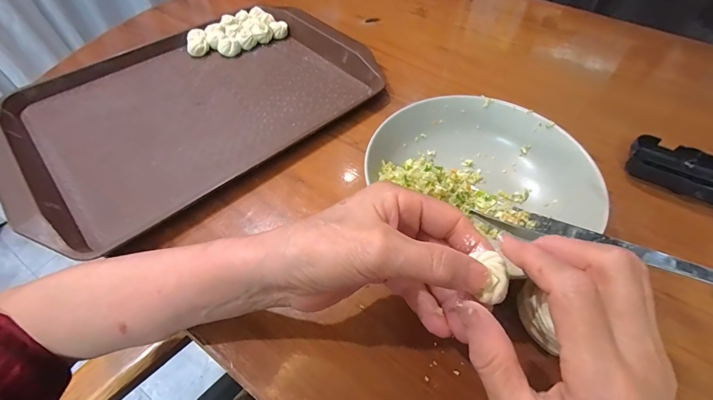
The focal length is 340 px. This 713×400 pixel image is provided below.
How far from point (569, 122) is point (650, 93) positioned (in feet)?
0.65

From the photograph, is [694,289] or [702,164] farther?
[702,164]

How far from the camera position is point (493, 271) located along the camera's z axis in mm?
186

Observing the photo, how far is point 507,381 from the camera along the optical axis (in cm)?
16.5

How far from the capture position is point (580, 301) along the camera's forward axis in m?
0.15

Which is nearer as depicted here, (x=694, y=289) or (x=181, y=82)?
(x=694, y=289)

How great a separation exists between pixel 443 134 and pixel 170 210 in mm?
282

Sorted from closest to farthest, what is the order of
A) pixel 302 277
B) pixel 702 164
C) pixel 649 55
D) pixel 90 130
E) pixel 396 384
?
pixel 302 277 → pixel 396 384 → pixel 702 164 → pixel 90 130 → pixel 649 55

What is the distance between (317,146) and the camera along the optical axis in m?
0.38

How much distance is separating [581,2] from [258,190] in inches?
37.25

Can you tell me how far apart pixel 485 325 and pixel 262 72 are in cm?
42.7

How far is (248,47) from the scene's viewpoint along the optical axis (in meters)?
0.50

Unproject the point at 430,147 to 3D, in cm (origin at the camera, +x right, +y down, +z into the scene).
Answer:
(7.8, -5.6, 36.4)

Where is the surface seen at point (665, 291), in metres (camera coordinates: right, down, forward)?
(0.263, 0.078, 0.292)

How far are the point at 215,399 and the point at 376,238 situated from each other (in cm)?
55.7

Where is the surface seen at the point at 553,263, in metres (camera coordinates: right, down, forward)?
(0.094, 0.030, 0.163)

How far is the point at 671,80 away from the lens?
0.93 meters

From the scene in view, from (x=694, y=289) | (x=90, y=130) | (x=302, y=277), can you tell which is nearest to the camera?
(x=302, y=277)

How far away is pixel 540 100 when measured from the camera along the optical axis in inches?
42.16

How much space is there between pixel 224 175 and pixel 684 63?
45.88 inches

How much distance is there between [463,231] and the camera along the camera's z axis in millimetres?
209

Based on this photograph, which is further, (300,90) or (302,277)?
(300,90)

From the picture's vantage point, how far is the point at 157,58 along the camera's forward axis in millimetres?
490
